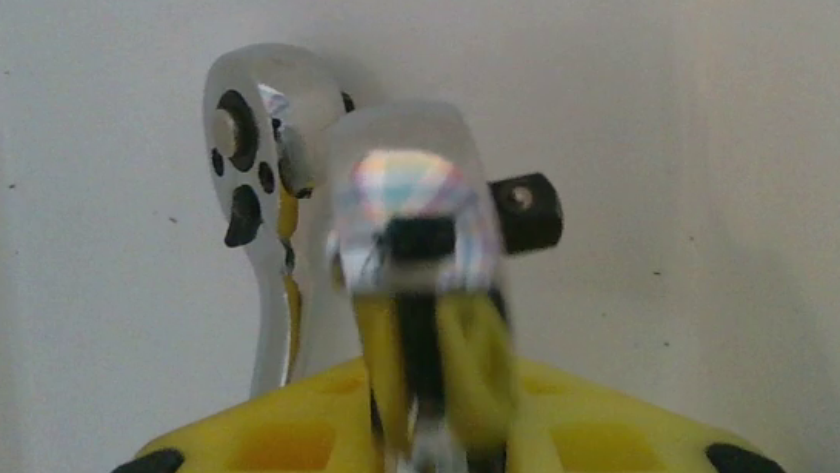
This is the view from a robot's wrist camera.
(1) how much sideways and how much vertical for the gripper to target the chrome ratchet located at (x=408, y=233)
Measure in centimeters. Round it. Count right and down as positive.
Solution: (0, -4)
